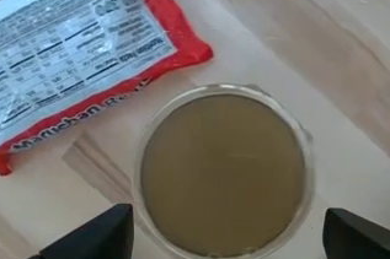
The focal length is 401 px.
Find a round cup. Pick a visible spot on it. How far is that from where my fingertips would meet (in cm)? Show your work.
Where the fingertips would meet: pixel (232, 223), depth: about 10.9 cm
Round cup: pixel (224, 173), depth: about 12.5 cm
Forward = object depth - fingertip depth = 12.5 - 10.9 = 1.6 cm
Right of the fingertips: about -0.1 cm
Down from the fingertips: about -1.3 cm
Straight-line distance = sqrt(forward^2 + right^2 + down^2) = sqrt(1.6^2 + (-0.1)^2 + (-1.3)^2) = 2.1 cm
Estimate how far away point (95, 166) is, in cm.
24.2
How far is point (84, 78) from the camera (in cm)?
20.0
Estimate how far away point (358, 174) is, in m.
0.231
